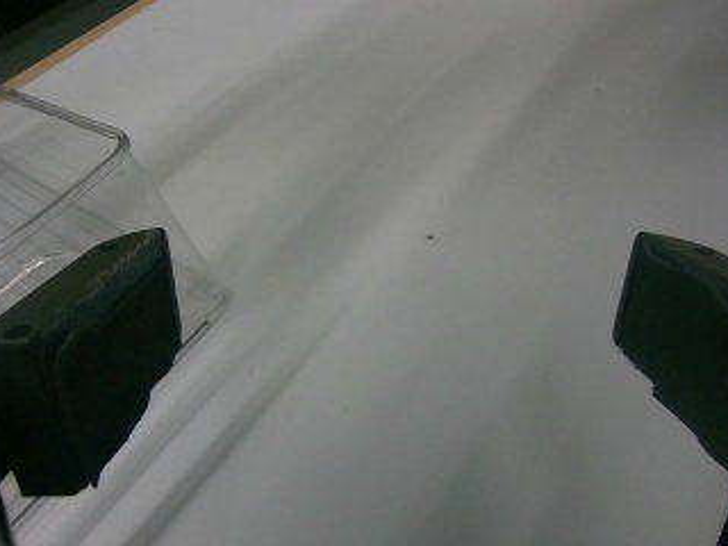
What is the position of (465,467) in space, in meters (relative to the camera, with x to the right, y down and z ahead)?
(0.029, 0.055, 0.140)

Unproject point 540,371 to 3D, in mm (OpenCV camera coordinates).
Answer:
(54, 31, 152)

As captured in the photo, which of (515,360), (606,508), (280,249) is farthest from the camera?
(280,249)

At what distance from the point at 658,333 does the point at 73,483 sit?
0.312 feet

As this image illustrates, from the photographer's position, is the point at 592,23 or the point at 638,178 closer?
the point at 638,178

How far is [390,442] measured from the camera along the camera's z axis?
0.149 meters

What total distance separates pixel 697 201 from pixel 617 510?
118mm

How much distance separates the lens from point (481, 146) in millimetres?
225

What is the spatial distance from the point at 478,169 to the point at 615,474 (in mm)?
131

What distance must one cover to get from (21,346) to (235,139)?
0.762 feet

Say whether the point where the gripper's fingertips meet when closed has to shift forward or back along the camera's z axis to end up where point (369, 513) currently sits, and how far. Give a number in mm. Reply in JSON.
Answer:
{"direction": "forward", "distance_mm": 25}

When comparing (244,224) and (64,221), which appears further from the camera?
(244,224)

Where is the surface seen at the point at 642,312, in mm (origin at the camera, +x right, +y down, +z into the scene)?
(50, 7, 89)

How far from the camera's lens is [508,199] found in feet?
0.658

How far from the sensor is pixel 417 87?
268 millimetres

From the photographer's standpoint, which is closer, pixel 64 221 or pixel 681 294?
pixel 681 294

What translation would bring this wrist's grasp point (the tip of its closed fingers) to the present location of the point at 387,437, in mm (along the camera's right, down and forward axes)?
(-2, 44, 37)

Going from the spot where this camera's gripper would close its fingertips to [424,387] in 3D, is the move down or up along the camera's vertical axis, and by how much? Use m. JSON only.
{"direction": "down", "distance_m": 0.030}

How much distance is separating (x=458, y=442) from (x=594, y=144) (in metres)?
0.142

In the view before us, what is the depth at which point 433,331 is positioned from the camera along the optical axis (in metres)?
0.170

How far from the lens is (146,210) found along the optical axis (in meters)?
0.149

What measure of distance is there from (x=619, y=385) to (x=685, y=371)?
0.071m

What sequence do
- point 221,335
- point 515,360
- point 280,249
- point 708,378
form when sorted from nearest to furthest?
point 708,378 < point 515,360 < point 221,335 < point 280,249

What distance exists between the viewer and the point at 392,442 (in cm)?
14.8

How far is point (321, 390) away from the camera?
165mm

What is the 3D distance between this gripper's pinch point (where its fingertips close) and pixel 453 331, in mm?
61

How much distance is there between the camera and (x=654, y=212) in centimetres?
18.1
